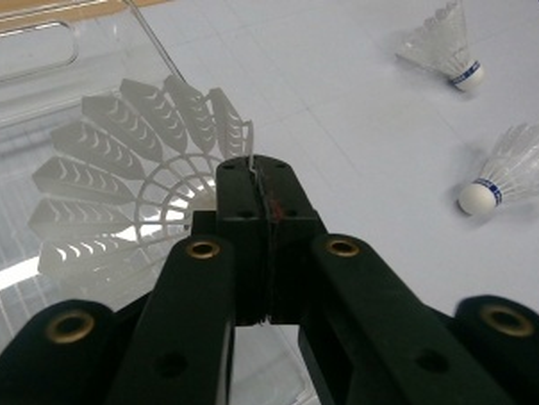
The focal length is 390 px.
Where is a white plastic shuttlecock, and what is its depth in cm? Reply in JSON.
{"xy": [530, 165], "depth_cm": 29.5}
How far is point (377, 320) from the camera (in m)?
0.060
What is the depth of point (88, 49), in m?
0.307
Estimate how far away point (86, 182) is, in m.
0.164
